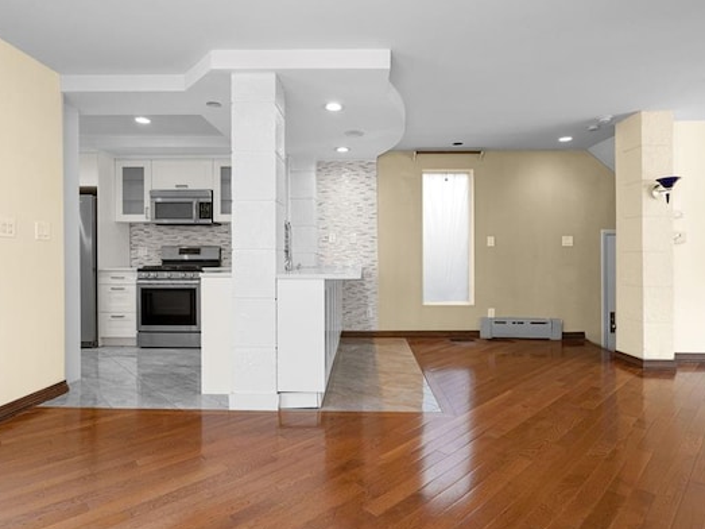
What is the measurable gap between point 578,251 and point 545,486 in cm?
444

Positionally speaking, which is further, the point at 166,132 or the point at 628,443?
the point at 166,132

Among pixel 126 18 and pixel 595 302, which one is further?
pixel 595 302

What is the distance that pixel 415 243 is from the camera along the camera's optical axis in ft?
18.8

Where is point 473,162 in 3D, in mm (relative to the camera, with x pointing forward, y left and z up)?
(5720, -1608, 1342)

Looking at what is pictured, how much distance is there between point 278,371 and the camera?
115 inches

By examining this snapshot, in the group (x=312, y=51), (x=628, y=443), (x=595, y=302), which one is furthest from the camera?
(x=595, y=302)

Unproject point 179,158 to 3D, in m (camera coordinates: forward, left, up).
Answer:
(5.28, 2.09, 1.28)

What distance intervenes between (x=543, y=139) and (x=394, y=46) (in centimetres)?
301

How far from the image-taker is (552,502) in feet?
5.76

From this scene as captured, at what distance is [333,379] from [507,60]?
2779mm

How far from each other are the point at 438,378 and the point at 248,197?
86.0 inches

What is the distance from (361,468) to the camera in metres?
2.06

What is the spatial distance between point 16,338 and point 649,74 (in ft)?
16.0

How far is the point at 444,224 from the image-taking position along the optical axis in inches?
230

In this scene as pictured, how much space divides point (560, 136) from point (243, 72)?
3.71 metres

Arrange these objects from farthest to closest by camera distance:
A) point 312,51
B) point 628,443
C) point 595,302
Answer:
point 595,302 > point 312,51 > point 628,443

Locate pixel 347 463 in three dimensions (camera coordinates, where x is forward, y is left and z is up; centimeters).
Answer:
(212, 3, -98)

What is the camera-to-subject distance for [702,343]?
14.0 feet

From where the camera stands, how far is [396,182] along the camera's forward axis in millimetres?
5742

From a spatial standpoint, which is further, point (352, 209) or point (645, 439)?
point (352, 209)

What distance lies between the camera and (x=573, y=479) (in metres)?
1.94

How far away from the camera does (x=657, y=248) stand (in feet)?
13.3
